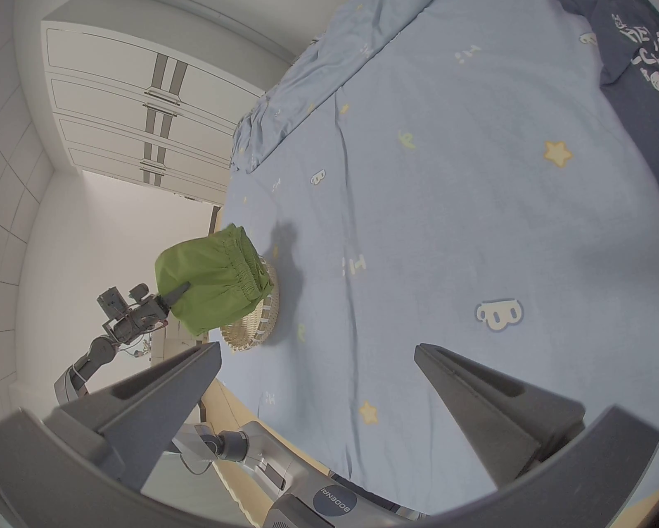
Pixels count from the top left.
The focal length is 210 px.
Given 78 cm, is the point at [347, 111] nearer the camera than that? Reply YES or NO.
YES

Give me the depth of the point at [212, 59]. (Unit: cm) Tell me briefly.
From the lens, the point at [212, 59] is about 72.5 cm away.

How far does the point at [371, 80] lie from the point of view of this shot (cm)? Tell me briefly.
Looking through the camera, the point at [371, 80] is about 39.3 cm away.

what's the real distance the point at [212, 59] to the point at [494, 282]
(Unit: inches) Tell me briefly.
The point at [212, 59] and the point at [494, 282] sit about 57.1 in from each other.

